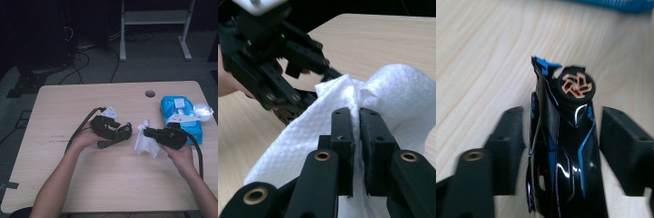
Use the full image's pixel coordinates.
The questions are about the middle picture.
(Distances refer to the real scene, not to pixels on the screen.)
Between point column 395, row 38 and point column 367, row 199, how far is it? About 38.3 cm, straight-line.
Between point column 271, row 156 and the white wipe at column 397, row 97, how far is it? About 7.6 cm, straight-line.
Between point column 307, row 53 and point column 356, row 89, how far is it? About 11.2 cm, straight-line.
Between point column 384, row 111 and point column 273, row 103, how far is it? About 10.5 cm, straight-line.
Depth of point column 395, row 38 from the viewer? I'd estimate 39.7 cm.
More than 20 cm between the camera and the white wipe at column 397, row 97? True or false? false
